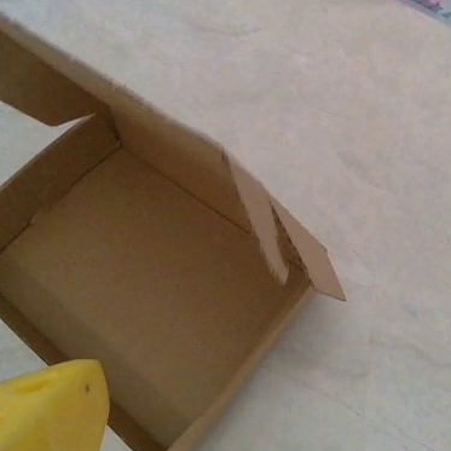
What distance is the open box at x=133, y=277 from the robot's fingertips in inches? 10.0 inches.
